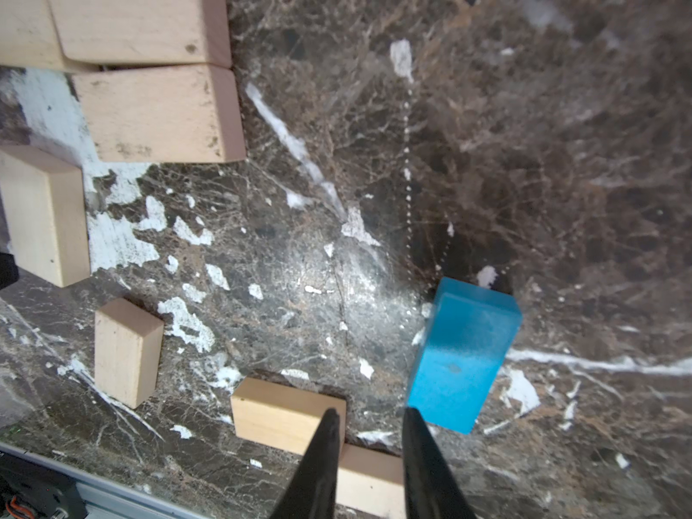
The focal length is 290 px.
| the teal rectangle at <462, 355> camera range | 110 millimetres |
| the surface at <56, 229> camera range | 153 millimetres |
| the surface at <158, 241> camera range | 155 millimetres |
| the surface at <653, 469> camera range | 120 millimetres |
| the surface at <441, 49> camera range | 91 millimetres |
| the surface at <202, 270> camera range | 153 millimetres |
